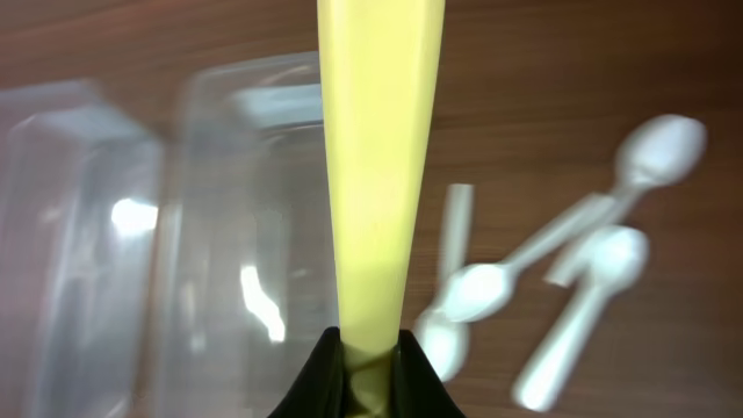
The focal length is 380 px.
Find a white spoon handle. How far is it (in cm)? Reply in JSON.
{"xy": [569, 224], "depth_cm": 31.5}
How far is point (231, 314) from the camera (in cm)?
35.2
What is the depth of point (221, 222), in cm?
37.8
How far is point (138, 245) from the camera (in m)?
0.39
